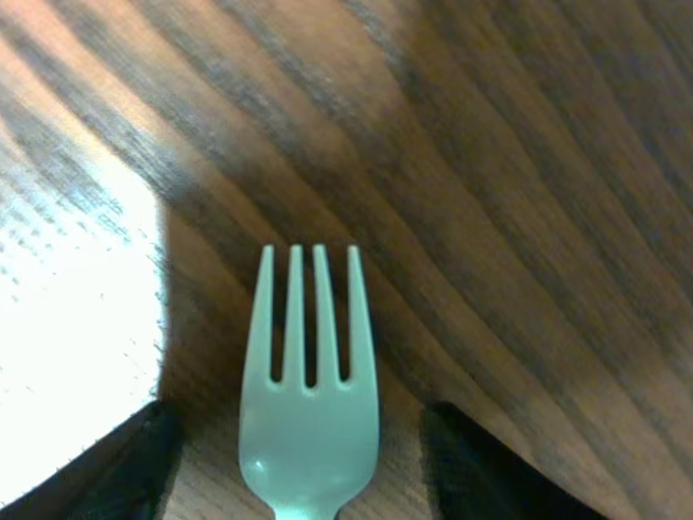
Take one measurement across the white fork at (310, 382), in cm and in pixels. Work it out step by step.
Actual span ≈ 2.4 cm
Edge pixels: (243, 382), (376, 382)
Apparent span = 376 - 243 = 133 px
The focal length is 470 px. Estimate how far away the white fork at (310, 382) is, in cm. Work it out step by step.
Distance = focal length · actual span / apparent span = 470 · 2.4 / 133 = 8.5 cm
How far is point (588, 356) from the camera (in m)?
0.096
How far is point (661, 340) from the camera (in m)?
0.095
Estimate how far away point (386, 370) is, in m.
0.095
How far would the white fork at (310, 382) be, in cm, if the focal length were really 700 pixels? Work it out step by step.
Distance = focal length · actual span / apparent span = 700 · 2.4 / 133 = 12.6 cm
